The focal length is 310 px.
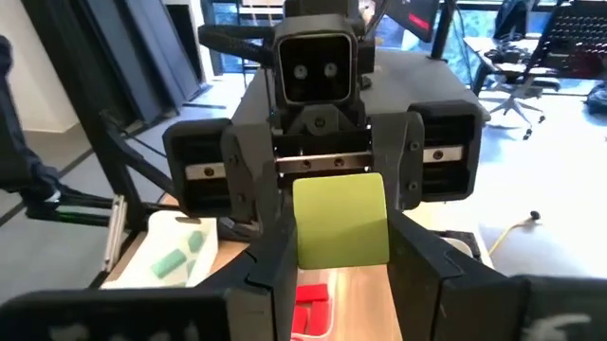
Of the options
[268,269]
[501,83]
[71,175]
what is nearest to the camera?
[268,269]

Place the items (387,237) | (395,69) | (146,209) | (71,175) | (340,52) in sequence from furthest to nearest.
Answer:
1. (71,175)
2. (395,69)
3. (146,209)
4. (340,52)
5. (387,237)

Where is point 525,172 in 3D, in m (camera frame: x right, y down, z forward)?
(1.637, 0.009, 2.309)

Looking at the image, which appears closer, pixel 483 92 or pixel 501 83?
pixel 501 83

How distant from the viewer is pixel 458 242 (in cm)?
58.8

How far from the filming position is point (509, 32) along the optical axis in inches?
115.55

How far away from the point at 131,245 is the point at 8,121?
333 mm

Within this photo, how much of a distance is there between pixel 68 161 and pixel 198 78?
5.071 ft

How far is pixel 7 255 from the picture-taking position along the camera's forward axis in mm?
1600

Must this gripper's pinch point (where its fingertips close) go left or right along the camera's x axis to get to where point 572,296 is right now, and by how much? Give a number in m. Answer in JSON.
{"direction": "right", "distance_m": 0.020}

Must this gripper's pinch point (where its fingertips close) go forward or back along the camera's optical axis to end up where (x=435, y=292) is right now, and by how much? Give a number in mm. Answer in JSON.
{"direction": "back", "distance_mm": 46}

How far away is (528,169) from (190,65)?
324.9cm

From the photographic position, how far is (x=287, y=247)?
0.083 m

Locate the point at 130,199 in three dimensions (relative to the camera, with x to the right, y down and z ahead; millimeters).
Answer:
(-374, 58, 638)

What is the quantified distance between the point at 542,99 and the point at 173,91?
384.0 centimetres

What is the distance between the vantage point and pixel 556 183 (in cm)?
222.0

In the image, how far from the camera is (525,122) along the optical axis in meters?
2.899

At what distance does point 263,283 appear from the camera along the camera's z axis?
0.205ft

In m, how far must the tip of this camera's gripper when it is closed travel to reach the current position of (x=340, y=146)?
0.072

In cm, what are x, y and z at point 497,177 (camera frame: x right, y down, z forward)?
(138.9, 4.4, 226.2)

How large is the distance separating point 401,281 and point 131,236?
732 mm

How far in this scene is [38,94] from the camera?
2.490 m

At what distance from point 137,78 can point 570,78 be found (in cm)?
305.1

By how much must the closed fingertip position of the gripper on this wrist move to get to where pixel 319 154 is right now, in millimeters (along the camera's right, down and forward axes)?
(-5, -28, 67)

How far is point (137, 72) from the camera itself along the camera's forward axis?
2.548 m

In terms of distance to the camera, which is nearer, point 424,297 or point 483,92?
point 424,297

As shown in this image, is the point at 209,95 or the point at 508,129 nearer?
the point at 508,129
